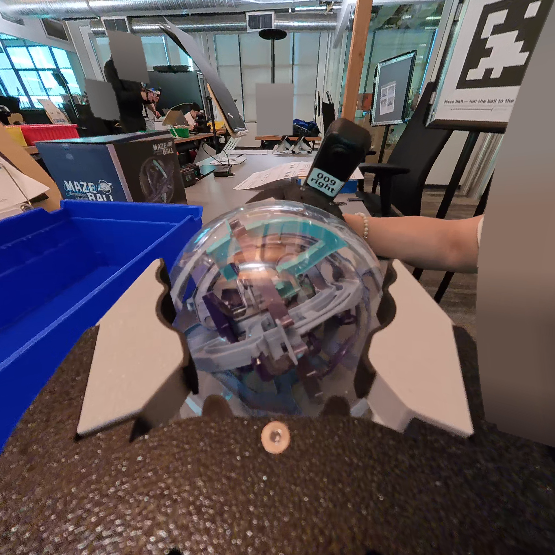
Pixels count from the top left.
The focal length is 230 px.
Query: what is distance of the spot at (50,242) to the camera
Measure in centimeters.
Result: 31.4 cm
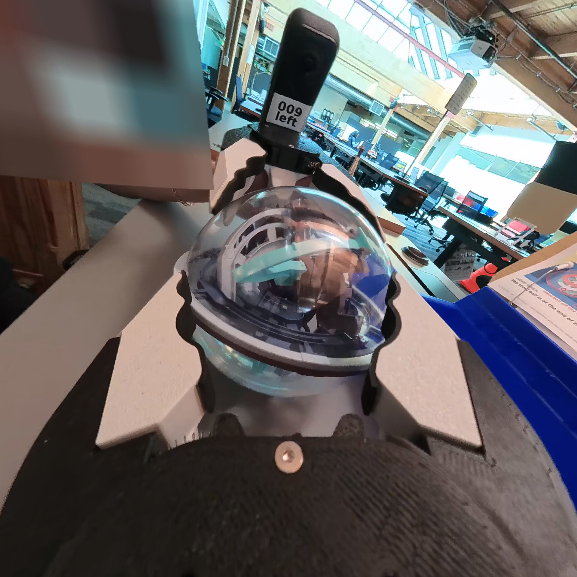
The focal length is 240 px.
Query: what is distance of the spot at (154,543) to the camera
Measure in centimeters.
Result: 3.9 cm
